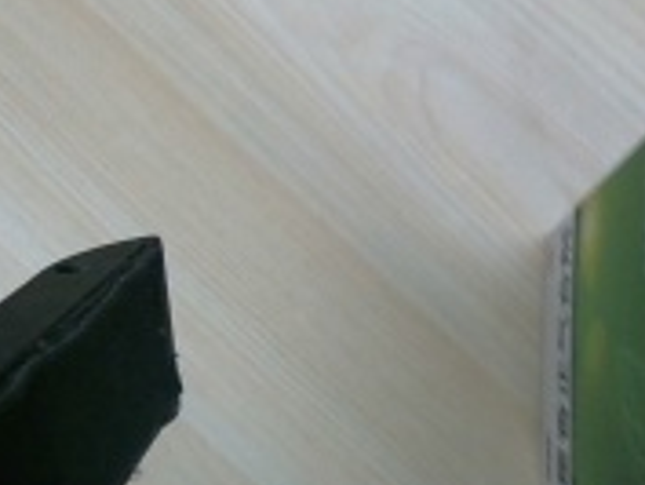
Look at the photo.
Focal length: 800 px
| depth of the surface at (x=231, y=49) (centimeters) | 30 |
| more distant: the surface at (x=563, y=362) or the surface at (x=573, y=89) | surface at (x=573, y=89) |
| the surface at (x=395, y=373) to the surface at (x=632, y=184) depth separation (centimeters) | 11 |
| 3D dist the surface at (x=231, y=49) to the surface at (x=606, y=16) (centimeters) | 14 |
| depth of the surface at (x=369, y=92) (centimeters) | 29 |
